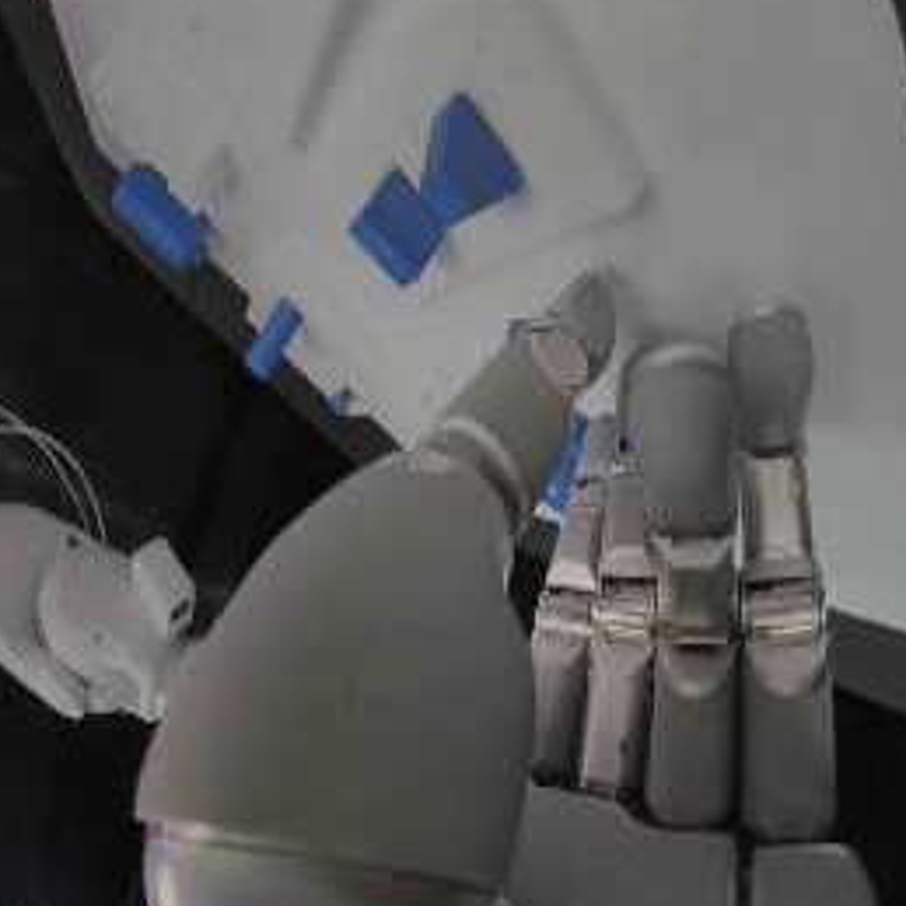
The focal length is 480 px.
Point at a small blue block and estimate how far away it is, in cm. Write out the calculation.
Position in the image: (466, 173)
Endpoints: (435, 126), (487, 205)
Size in the image = sqrt((487 - 435)^2 + (205 - 126)^2) = 95 px
Physical size: about 1.7 cm
Distance = focal length * physical size / size in the image = 480 * 1.7 / 95 = 8.6 cm
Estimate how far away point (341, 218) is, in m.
0.162
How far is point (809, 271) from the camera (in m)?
0.077
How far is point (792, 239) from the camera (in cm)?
7.5
